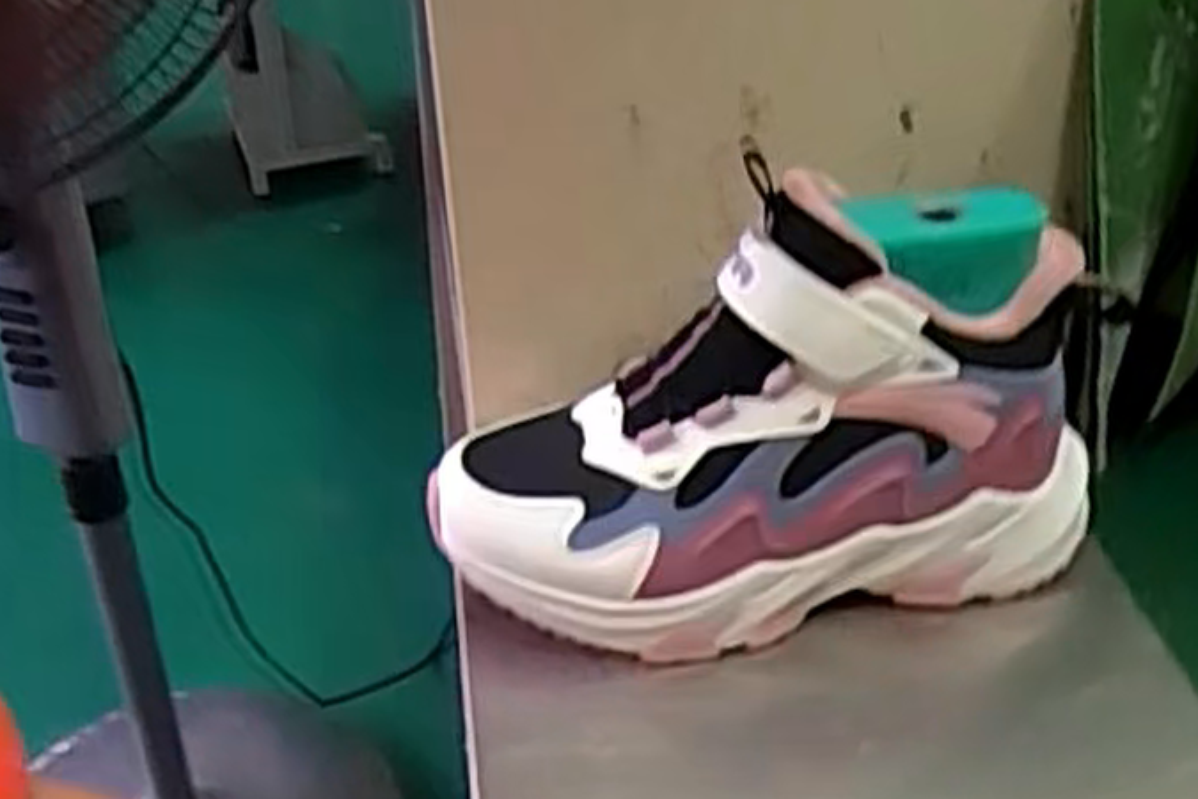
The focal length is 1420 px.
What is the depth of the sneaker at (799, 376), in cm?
48.9
